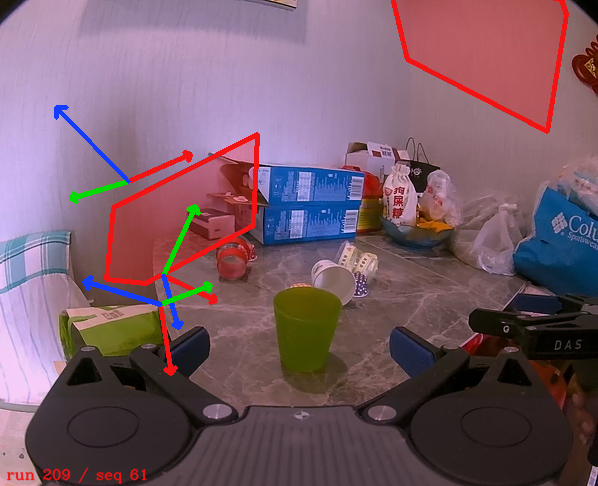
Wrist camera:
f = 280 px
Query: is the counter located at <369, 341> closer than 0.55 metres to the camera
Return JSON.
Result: {"answer": true}
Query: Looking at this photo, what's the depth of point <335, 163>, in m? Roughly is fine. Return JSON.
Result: {"answer_m": 1.04}
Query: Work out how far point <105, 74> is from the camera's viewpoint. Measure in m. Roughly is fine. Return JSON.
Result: {"answer_m": 0.51}
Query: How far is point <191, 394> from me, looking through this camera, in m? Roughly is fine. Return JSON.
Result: {"answer_m": 0.06}
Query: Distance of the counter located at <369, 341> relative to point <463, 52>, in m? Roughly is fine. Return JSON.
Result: {"answer_m": 1.29}
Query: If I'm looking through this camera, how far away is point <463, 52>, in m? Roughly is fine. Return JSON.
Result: {"answer_m": 0.79}
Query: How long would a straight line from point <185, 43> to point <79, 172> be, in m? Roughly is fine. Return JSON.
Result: {"answer_m": 0.50}
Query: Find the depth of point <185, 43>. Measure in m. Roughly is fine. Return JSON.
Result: {"answer_m": 0.60}
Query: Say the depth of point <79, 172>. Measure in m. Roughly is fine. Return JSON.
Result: {"answer_m": 0.59}
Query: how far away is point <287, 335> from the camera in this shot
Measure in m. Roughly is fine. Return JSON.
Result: {"answer_m": 0.29}
